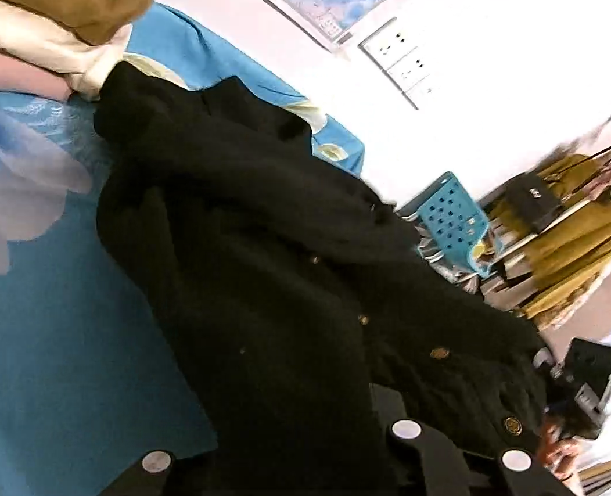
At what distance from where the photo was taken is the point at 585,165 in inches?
38.68

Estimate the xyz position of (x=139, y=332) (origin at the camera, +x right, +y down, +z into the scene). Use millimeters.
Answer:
(-99, 48, 190)

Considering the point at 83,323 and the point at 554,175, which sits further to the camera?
the point at 554,175

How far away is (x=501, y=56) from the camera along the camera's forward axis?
0.616m

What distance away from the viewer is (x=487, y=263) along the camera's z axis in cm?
100.9

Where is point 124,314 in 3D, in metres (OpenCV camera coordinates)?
(-0.108, 0.037, 0.190)

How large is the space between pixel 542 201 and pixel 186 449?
1274mm

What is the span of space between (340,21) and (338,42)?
40 mm

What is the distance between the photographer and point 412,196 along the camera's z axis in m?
1.042

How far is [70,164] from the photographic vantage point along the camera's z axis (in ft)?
0.696

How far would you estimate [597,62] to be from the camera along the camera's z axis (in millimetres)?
679

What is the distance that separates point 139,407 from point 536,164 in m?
1.441

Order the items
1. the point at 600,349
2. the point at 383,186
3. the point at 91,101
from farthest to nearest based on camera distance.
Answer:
the point at 383,186
the point at 600,349
the point at 91,101

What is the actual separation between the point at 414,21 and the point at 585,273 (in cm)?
97.2

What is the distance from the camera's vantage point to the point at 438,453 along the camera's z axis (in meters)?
0.075

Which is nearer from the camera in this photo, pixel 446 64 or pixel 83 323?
pixel 83 323

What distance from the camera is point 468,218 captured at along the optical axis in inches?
36.84

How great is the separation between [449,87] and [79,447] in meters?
0.816

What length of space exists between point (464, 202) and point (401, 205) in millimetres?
201

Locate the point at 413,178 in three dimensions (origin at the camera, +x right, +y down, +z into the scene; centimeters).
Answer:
(29.7, -19.8, 95.0)

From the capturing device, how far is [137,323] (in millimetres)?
193

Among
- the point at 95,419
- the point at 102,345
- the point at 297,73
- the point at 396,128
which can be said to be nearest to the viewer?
the point at 95,419

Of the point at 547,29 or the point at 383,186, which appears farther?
the point at 383,186
